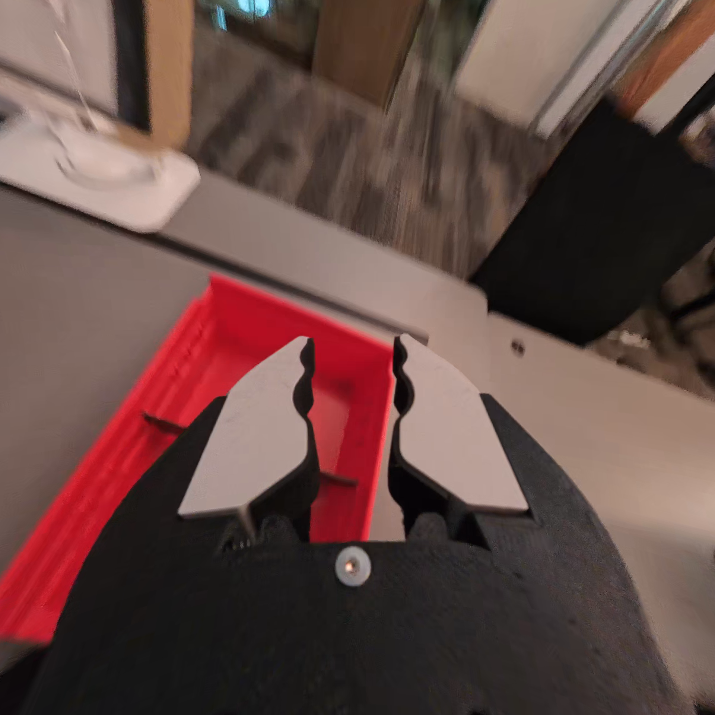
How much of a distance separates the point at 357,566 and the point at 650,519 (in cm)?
74.2

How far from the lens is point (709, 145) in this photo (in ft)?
4.794

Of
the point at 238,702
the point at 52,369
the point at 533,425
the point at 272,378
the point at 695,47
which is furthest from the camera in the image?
the point at 695,47

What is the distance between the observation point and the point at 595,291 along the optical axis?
29.00 inches

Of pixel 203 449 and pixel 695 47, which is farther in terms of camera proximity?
pixel 695 47

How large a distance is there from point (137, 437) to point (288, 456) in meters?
0.254

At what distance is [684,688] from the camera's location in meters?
0.410

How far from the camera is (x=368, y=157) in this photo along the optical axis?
6.506 ft

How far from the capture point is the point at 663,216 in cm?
61.6

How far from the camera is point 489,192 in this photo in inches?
91.36

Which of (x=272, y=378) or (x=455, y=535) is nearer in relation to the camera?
(x=455, y=535)

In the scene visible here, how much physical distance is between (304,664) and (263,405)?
60 millimetres

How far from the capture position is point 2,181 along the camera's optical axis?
377mm

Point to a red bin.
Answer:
[247, 309]

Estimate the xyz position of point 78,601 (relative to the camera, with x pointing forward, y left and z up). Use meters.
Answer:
(0.049, 0.046, -0.040)

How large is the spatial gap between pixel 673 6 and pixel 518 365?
2578 mm

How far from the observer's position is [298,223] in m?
0.516

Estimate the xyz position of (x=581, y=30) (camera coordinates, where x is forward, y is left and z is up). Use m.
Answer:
(2.586, -1.927, 2.820)
